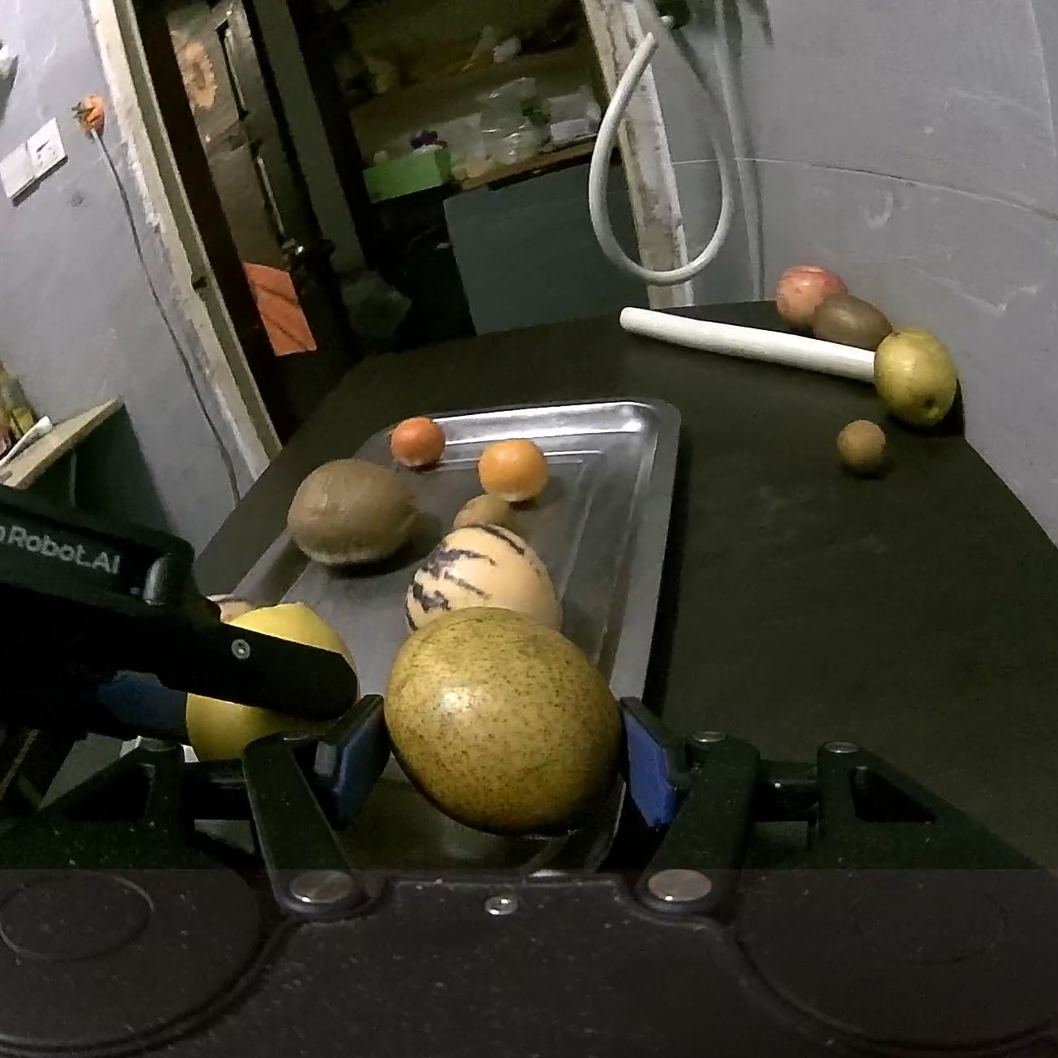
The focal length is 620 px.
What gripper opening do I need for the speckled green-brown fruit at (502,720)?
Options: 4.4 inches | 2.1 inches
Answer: 2.1 inches
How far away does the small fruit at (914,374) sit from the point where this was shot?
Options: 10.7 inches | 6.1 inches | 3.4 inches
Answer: 10.7 inches
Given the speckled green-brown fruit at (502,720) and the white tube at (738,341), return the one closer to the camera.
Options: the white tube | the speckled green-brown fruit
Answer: the speckled green-brown fruit
